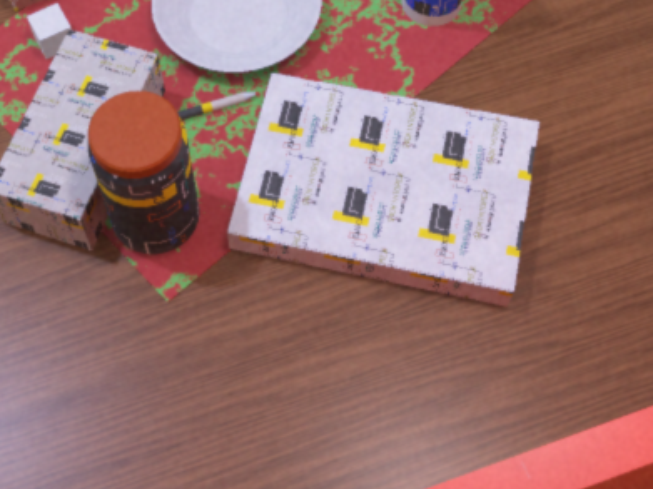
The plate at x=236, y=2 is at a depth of 1074mm.
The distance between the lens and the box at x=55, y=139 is 941mm.
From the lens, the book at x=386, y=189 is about 962mm away.
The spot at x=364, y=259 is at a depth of 935mm.
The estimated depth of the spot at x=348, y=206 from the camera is 954mm.
